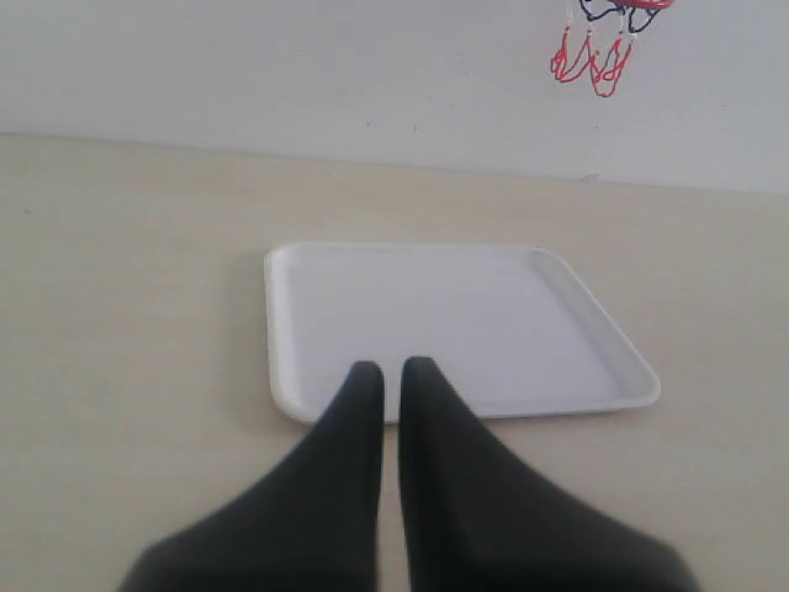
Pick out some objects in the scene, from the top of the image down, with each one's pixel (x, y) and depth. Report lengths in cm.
mini basketball hoop: [605, 68], 65.5 cm
white plastic tray: [515, 331], 45.6 cm

